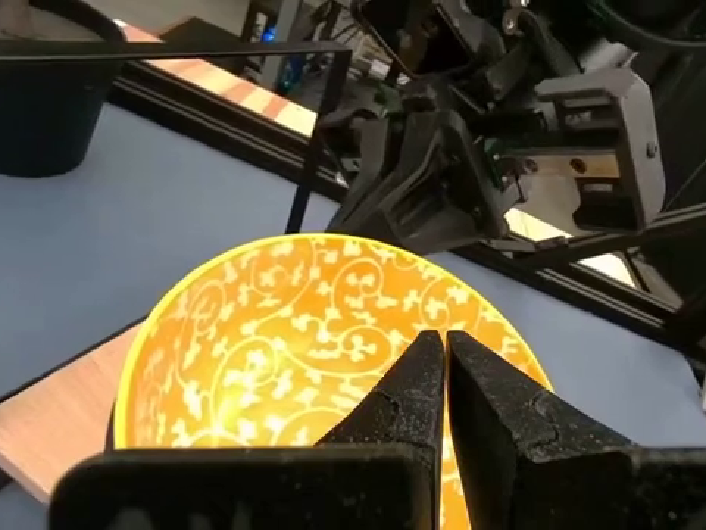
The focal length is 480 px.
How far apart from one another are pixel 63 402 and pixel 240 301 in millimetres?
110

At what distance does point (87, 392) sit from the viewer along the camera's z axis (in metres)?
0.212

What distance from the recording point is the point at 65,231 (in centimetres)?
33.6

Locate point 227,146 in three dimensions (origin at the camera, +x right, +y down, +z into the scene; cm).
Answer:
(-12.1, -11.6, 48.0)

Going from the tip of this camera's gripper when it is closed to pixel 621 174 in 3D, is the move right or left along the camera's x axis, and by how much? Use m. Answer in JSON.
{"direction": "right", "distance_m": 0.069}

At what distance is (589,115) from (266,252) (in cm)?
11.5

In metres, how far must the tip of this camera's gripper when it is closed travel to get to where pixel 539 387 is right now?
0.036

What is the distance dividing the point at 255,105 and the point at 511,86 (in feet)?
1.435

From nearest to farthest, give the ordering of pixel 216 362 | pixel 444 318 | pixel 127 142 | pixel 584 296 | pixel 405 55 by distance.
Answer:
pixel 216 362
pixel 444 318
pixel 405 55
pixel 127 142
pixel 584 296

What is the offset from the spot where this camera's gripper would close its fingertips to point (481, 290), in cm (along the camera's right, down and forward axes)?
(10.9, 0.6, 36.1)

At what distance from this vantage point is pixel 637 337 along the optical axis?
509 mm

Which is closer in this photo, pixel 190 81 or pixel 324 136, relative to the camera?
pixel 324 136

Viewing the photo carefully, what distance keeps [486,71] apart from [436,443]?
0.172 m

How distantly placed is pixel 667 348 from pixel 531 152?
47.5 cm

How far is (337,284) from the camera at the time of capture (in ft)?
0.557

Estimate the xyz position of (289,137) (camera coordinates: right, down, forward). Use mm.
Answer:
(-67, -137, 524)

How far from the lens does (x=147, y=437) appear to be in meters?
0.119

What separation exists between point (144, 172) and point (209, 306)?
12.42 inches

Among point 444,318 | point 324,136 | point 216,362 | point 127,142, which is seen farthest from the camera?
point 127,142

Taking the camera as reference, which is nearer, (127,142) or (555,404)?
(555,404)

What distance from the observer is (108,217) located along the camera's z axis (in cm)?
36.0

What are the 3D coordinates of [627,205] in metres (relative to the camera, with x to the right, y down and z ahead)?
(0.102, -0.022, 0.167)

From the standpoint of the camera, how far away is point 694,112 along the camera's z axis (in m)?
3.103

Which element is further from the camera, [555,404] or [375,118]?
[375,118]

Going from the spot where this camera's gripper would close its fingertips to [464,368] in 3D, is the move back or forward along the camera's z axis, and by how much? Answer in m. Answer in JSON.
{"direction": "back", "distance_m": 0.025}

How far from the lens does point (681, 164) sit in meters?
3.132

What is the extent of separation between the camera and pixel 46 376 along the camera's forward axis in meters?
0.212
